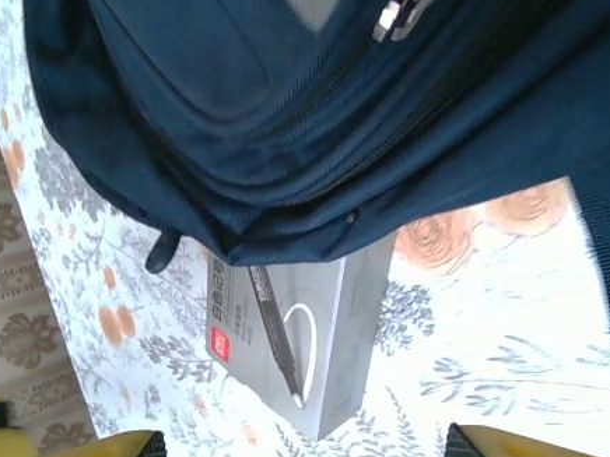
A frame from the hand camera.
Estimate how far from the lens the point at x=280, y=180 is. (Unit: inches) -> 6.1
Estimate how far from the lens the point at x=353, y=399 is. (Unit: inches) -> 10.2
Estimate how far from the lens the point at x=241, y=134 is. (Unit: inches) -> 5.9
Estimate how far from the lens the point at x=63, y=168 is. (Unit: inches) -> 18.3
